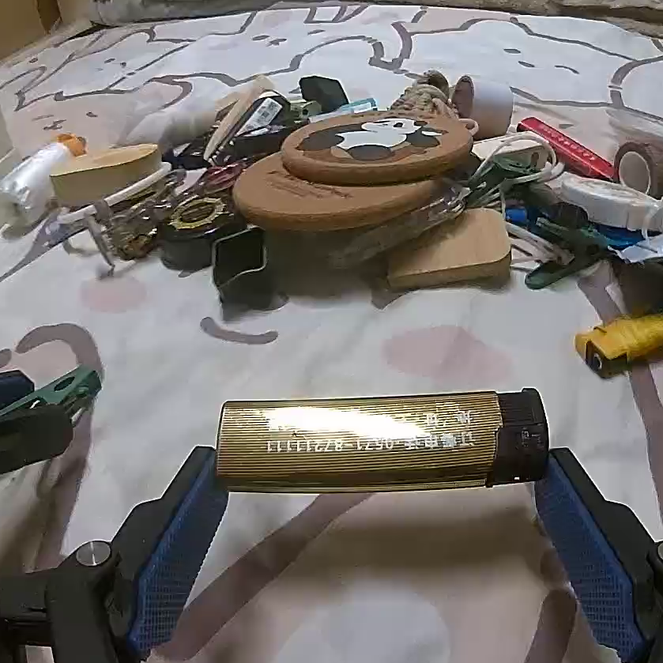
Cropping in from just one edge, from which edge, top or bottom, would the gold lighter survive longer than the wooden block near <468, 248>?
top
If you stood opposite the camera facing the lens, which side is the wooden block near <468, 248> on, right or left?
left
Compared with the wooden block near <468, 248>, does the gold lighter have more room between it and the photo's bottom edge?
no
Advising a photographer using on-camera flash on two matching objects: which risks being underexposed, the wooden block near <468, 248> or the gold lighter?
the wooden block
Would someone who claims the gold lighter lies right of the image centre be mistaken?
no
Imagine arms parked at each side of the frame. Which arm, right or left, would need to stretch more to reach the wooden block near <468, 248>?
left
